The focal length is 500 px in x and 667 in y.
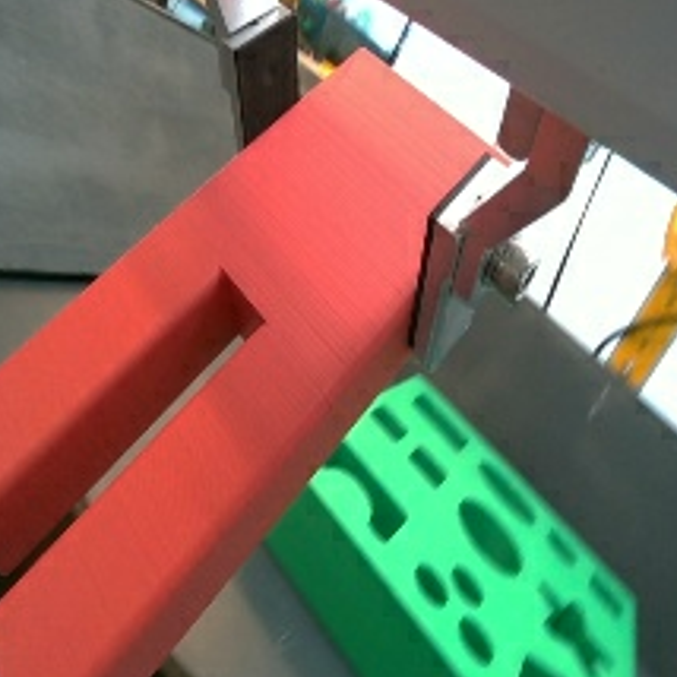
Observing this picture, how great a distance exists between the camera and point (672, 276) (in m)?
0.50

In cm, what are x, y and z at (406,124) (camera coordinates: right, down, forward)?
(2.0, -4.8, 14.7)

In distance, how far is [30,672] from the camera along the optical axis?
9.1 cm

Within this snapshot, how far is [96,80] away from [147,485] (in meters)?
0.40

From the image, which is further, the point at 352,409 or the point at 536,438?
the point at 536,438

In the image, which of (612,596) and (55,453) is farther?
(612,596)

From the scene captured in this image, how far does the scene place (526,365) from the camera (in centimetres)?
51.9

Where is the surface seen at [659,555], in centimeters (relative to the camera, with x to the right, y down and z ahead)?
(29.2, 14.8, 45.4)

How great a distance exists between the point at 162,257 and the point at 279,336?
3.7 cm

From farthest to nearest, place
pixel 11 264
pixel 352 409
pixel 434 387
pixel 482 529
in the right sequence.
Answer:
pixel 434 387, pixel 482 529, pixel 11 264, pixel 352 409

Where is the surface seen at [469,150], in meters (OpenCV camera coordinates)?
(0.038, -0.041, 0.144)

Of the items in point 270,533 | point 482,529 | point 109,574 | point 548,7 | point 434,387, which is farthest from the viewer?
point 434,387

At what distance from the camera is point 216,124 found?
0.53 metres

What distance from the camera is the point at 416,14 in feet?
0.28

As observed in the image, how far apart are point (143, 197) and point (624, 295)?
7.065 feet

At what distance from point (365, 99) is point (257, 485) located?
95 mm

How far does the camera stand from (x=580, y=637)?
34.6 cm

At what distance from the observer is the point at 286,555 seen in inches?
11.93

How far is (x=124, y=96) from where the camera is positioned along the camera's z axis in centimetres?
43.7

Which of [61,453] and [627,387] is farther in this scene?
[627,387]

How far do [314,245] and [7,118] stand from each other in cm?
33.9

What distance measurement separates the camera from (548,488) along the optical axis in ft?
1.63

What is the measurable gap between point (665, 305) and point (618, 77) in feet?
1.73
